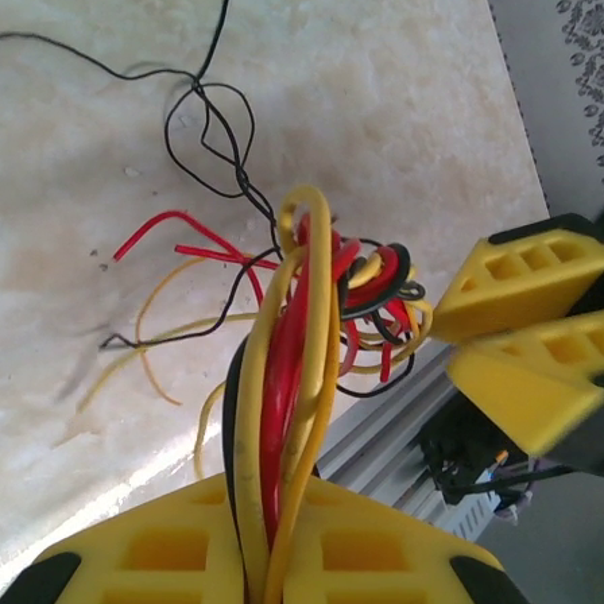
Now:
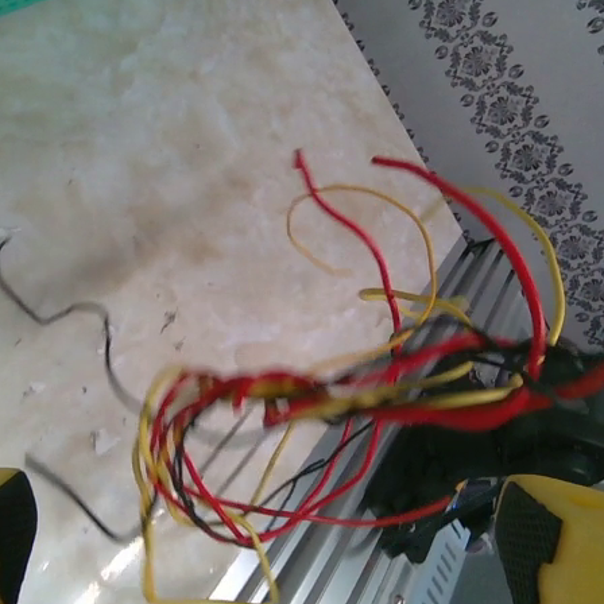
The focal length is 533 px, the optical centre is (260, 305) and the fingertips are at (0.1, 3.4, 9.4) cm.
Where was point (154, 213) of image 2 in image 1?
[302, 139]
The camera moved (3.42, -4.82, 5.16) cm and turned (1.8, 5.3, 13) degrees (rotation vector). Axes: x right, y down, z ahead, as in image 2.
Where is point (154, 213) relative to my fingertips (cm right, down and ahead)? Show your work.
In image 1: (302, 139)
Lens distortion: small
With the camera's turn undone = (302, 139) rotated by (-1.8, -5.3, -13) degrees = (217, 157)
Shift in x = 217 - 154 = 63 px
Pixels from centre = 217 - 260 = -43 px
Depth = (focal length · move right - pixels from centre · move ahead) / shift = (533 · 3.42 - (-43) · 5.16) / 63 = (1822.86 - (-221.88)) / 63 = 2044.74 / 63 = 32.5 cm
Right of the camera = (x - centre x) · depth / focal length = (154 - 260) · 32.5 / 533 = -6.5 cm
Down from the camera = (y - centre y) · depth / focal length = (213 - 305) · 32.5 / 533 = -5.6 cm
From the fingertips = (right, down, depth) - fingertips = (-6.5, -5.6, 32.5) - (0.1, 3.4, 9.4) = (-6.6, -9.0, 23.1) cm
Between the fingers? no
